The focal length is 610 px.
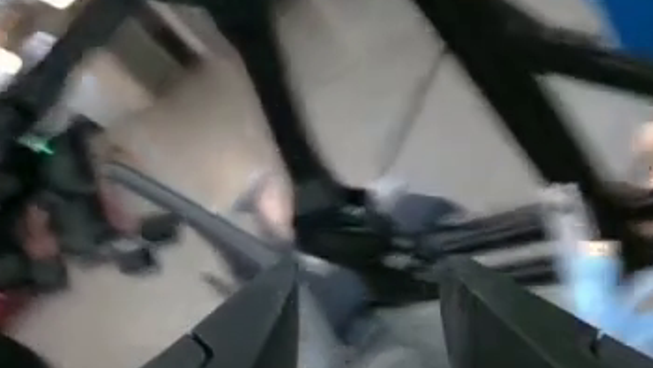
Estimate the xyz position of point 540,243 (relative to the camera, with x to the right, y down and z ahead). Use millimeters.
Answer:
(198, 55, 565)

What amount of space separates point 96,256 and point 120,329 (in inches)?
115.98

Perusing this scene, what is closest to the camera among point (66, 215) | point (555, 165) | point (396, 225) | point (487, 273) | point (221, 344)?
point (221, 344)

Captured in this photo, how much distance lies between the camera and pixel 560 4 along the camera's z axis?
2.780m

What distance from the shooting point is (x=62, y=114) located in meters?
0.540

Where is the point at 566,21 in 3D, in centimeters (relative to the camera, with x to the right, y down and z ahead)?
(104.5, -71.0, 264.6)

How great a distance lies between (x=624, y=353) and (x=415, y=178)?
2581 millimetres

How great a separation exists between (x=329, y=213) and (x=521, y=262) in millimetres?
185

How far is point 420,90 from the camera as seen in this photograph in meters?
3.315

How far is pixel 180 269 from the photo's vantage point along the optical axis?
338.4cm

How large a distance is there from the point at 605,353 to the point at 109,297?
4.049 meters

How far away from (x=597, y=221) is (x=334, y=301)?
78.4 cm

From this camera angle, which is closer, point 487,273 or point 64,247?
point 487,273

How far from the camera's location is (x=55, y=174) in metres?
0.557

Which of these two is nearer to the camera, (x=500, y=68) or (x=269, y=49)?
(x=500, y=68)

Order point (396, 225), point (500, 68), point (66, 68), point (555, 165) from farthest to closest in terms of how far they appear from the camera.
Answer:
point (396, 225) > point (66, 68) > point (555, 165) > point (500, 68)

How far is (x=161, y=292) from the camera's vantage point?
333.0 cm

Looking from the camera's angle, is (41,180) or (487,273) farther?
(41,180)

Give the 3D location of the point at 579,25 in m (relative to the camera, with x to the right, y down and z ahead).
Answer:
(1.064, -0.670, 2.556)

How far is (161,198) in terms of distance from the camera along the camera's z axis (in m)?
1.079

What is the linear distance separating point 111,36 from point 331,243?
0.282 metres

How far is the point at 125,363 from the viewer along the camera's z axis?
292.9 cm

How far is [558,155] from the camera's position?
1.432ft
